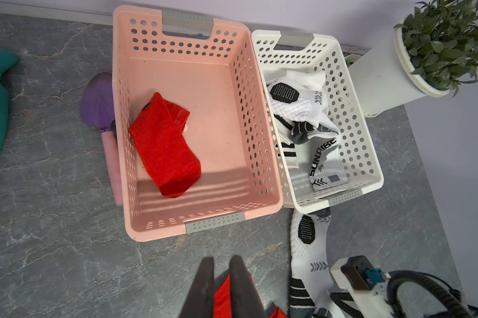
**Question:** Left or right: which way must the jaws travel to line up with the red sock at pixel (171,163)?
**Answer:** I'd say left.

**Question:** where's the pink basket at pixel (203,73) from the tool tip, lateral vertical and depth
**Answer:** The pink basket is 0.028m left, 0.061m up and 0.341m forward.

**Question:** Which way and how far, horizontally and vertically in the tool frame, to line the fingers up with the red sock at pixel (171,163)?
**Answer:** The sideways and vertical offset from the gripper's axis to the red sock at pixel (171,163) is 0.072m left and 0.050m down.

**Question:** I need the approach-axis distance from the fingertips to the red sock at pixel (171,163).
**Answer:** 0.200m more.

